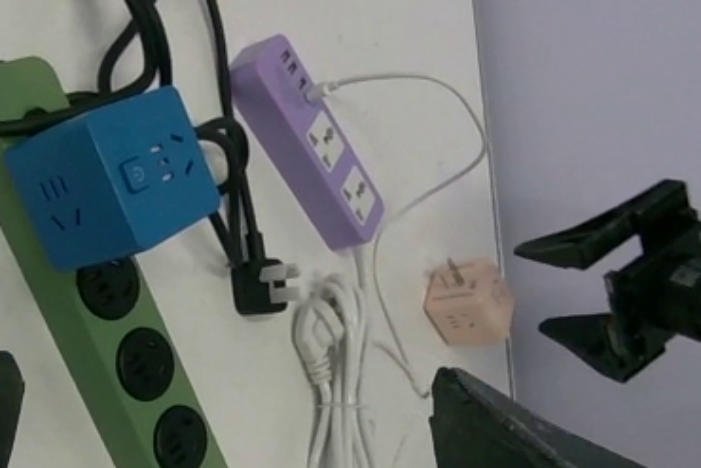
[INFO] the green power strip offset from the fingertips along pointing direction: 134 millimetres
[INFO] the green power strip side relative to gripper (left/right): left
